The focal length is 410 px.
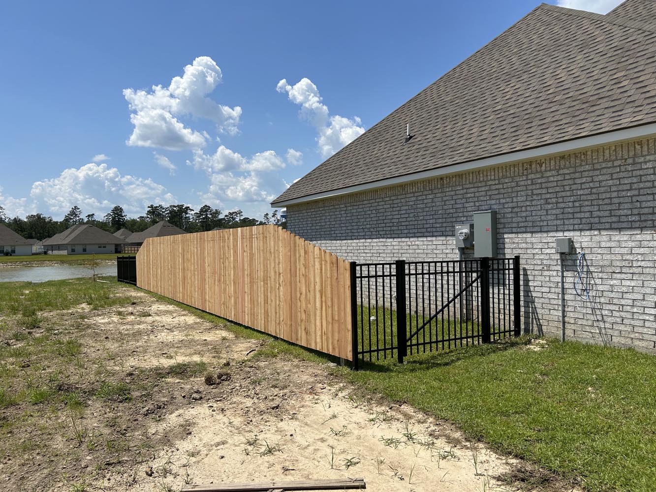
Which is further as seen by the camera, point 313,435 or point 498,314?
point 498,314

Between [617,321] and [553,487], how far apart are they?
4.40 m

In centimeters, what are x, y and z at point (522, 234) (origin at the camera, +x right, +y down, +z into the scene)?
(355, -21, 753)

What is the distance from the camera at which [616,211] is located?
20.6 feet

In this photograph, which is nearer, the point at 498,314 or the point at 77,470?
the point at 77,470

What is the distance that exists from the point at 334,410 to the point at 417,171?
602cm

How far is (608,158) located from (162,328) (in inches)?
368

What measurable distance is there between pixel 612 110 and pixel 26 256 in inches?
3312

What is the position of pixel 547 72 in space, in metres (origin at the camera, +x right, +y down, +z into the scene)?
(4.57, -3.61, 8.59)

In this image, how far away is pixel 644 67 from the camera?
6.59 meters

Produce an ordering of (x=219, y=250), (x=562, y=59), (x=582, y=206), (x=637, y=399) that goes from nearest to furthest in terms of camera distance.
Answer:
(x=637, y=399) < (x=582, y=206) < (x=562, y=59) < (x=219, y=250)

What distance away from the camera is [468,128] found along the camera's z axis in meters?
9.12

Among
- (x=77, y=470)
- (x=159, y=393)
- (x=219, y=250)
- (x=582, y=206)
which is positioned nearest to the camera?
(x=77, y=470)

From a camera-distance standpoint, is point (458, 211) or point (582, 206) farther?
point (458, 211)

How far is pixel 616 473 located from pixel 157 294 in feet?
53.1

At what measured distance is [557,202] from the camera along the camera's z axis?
22.9 feet

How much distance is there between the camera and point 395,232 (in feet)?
33.7

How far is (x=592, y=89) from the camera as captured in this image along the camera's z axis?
7.12m

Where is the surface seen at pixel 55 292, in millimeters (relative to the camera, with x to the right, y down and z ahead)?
(-11050, 1908, 16797)

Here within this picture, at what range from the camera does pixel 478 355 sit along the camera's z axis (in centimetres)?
629

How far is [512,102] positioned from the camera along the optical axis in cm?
866

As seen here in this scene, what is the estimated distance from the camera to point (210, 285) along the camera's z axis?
11078 millimetres

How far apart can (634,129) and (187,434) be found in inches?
268
